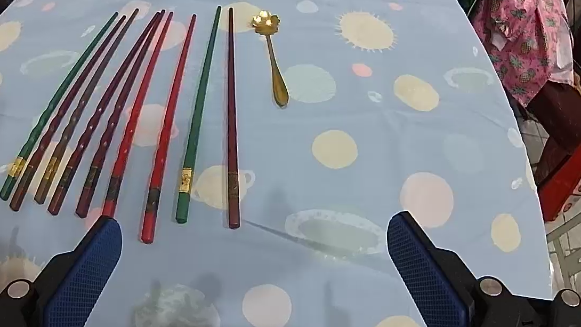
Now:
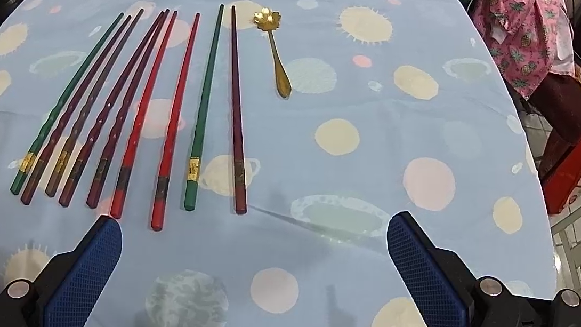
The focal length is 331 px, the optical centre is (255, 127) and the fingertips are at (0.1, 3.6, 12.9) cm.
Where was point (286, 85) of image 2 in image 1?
[283, 93]
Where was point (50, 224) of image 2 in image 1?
[39, 232]
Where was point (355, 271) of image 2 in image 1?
[351, 289]
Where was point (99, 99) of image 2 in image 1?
[91, 103]
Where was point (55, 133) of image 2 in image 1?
[44, 138]
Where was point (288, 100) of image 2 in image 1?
[285, 108]
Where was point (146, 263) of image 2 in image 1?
[136, 275]
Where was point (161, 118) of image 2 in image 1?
[154, 125]
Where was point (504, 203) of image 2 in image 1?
[502, 220]
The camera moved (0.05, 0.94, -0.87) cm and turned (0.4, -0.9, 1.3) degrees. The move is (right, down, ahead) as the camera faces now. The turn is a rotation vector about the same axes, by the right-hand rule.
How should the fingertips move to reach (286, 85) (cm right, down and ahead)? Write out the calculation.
Same point in image 1: (283, 93)
Lens distortion: small
With the camera's turn undone = (283, 93) rotated by (-0.4, 0.9, -1.3) degrees = (287, 95)
Disparity in y = 95 − 85 = 10 px
Pixels from centre = 95 − 127 = -32 px
Depth = (focal length × move down − pixels from centre × move ahead) / disparity = (331 × 0.94 − (-32) × (-0.87)) / 10 = (311.14 − 27.84) / 10 = 283.3 / 10 = 28.3 cm
Right of the camera = (x − centre x) × depth / focal length = (286 − 255) × 28.3 / 331 = 2.7 cm
Down from the camera = (y − centre y) × depth / focal length = (85 − 127) × 28.3 / 331 = -3.6 cm
Offset = (right, down, depth) − fingertips = (2.7, -3.6, 28.3) − (0.1, 3.6, 12.9) = (2.6, -7.2, 15.4) cm
Between the fingers? no
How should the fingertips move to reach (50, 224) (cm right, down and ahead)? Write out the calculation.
Same point in image 1: (39, 232)
Lens distortion: too large to triangulate
Depth by eye ≈ 20.8 cm
Right of the camera ≈ -15.6 cm
Down from the camera ≈ 7.4 cm
Offset = (right, down, depth) − fingertips = (-15.6, 7.4, 20.8) − (0.1, 3.6, 12.9) = (-15.7, 3.8, 7.9) cm
Between the fingers? no
